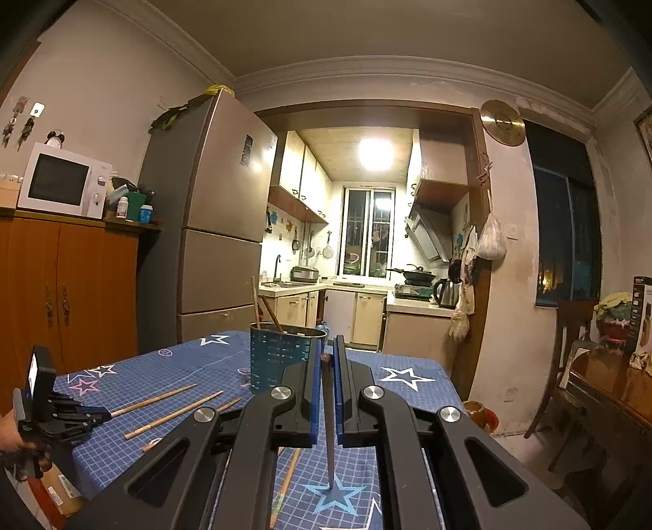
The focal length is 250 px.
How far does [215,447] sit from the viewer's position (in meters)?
0.060

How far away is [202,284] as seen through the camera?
0.999 m

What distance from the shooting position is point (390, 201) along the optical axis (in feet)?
11.657

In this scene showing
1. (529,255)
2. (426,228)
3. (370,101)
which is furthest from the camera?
(426,228)

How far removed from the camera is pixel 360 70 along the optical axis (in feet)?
4.417

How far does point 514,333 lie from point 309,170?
2.491 meters

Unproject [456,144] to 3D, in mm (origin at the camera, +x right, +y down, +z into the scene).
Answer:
(968, -981, 1471)

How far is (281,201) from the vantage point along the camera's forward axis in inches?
99.91

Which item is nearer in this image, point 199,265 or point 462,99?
point 199,265

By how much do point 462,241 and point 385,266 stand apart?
1.877m

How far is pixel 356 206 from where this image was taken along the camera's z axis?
3668mm

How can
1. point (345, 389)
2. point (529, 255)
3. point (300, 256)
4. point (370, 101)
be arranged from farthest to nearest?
point (300, 256)
point (370, 101)
point (529, 255)
point (345, 389)

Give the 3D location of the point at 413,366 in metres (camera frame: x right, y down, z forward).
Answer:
(0.263, 0.263, 0.679)

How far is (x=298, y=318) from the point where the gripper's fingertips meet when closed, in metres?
2.220

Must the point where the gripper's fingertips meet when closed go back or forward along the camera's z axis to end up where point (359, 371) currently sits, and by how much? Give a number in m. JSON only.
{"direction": "back", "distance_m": 0.032}

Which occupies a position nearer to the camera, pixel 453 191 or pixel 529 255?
pixel 529 255

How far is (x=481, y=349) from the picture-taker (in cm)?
119.6

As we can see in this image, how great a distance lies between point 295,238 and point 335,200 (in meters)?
0.846

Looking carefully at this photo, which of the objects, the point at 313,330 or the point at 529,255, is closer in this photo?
the point at 313,330

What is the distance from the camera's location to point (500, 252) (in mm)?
1132

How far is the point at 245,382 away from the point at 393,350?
129.5cm

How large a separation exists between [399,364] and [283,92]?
1.938 m

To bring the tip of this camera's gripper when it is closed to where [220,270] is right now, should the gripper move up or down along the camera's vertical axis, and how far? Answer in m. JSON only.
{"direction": "up", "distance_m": 0.068}

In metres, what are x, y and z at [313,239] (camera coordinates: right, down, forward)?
(-0.160, -0.562, 3.682)

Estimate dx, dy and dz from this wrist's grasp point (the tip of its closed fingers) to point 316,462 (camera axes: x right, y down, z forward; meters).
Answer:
(-0.013, 0.216, 0.147)

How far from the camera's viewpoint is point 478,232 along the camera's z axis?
1.274 m

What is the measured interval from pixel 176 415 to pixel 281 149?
218.9 cm
